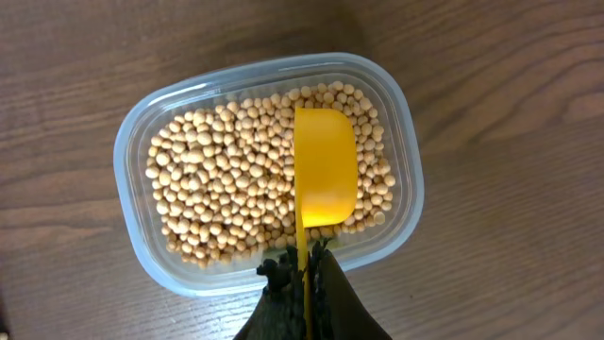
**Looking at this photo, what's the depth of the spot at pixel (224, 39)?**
~23 centimetres

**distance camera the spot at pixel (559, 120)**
~24 centimetres

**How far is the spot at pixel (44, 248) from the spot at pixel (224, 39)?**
~21 centimetres

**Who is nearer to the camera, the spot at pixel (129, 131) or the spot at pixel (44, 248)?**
the spot at pixel (129, 131)

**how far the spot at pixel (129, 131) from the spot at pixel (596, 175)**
~34 centimetres

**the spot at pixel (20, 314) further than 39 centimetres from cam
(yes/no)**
no

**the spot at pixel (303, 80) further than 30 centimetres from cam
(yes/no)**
no

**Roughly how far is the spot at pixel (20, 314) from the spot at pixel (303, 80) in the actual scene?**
~28 centimetres

